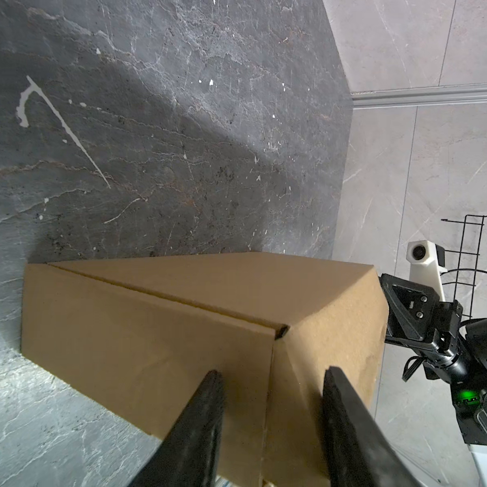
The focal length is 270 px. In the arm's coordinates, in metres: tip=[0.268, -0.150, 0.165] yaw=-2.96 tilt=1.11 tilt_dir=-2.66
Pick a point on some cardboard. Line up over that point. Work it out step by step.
Cardboard: at (132, 325)
Spot straight below the gripper: (37, 298)
Offset right in the image ≈ -0.007 m (measured in the arm's xy plane; from this camera angle, the point appears right of the landing spot)
Offset up in the image ≈ 0.010 m (measured in the arm's xy plane; from this camera angle, the point appears below the landing spot)
Image right, in the arm's axes = (cos(yaw), sin(yaw)) = (cos(-2.96), sin(-2.96)) = (-0.984, -0.181)
Image up, in the arm's axes = (-sin(yaw), cos(yaw)) = (0.181, -0.984)
Move = offset right · image right + offset up · image up = -0.007 · (-0.984, -0.181) + 0.010 · (0.181, -0.984) = (0.009, -0.009) m
Goal = tip + move = (0.268, -0.150) + (0.009, -0.009) = (0.277, -0.159) m
Distance to move = √(0.009² + (-0.009)²) = 0.013 m
Lined up before the move (within 0.02 m)? 0.013 < 0.02, so yes
